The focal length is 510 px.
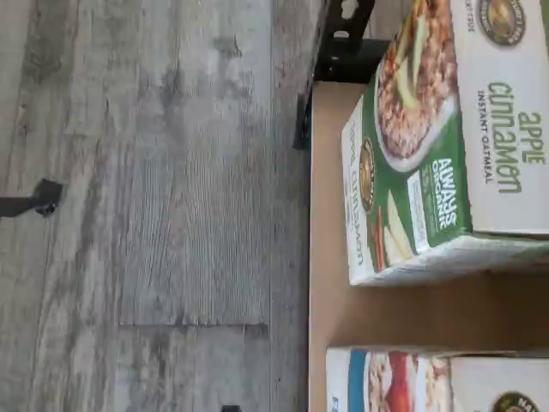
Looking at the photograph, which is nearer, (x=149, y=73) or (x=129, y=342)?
(x=129, y=342)

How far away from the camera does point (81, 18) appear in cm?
50.6

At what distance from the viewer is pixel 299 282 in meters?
0.466

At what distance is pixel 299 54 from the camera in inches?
20.16

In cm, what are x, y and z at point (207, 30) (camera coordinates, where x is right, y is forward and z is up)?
(-7.4, 51.2, 18.2)

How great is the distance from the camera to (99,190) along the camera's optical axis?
0.475 metres

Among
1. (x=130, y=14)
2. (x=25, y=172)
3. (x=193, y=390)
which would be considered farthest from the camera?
(x=130, y=14)

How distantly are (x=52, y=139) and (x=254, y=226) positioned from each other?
0.204 meters

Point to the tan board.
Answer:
(330,257)

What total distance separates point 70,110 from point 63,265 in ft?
0.478

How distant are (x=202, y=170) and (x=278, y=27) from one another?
0.538 ft

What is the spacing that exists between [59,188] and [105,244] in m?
0.068

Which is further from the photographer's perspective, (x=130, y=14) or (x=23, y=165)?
(x=130, y=14)

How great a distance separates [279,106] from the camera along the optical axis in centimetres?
49.9

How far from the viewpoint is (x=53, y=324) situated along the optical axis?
17.85 inches

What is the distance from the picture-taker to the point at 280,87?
0.503 meters

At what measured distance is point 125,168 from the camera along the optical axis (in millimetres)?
480

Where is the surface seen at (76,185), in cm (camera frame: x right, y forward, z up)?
(-18.7, 47.6, 2.7)

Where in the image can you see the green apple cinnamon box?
(446,130)
